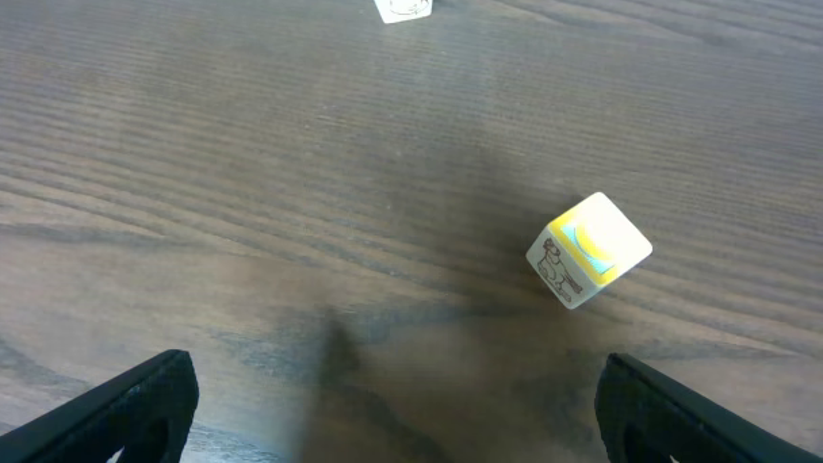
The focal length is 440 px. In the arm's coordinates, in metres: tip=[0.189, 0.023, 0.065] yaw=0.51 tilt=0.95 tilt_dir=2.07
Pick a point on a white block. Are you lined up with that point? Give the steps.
White block: pixel (589, 247)
Going straight down, the gripper lands at: (385, 410)
Error right in the image ~ 0.075 m
Error up in the image ~ 0.053 m
Image right, in the arm's axes = (cos(yaw), sin(yaw)) = (cos(0.51), sin(0.51)) = (0.873, 0.488)
Image up, in the arm's axes = (-sin(yaw), cos(yaw)) = (-0.488, 0.873)
Move = error right * image right + error up * image up = 0.075 * (0.873, 0.488) + 0.053 * (-0.488, 0.873) = (0.040, 0.083) m
Target = tip + move = (0.189, 0.023) + (0.040, 0.083) = (0.229, 0.106) m
Length of the move = sqrt(0.040**2 + 0.083**2) = 0.092 m
Lined up (within 0.02 m)? 0.092 >= 0.02, so no
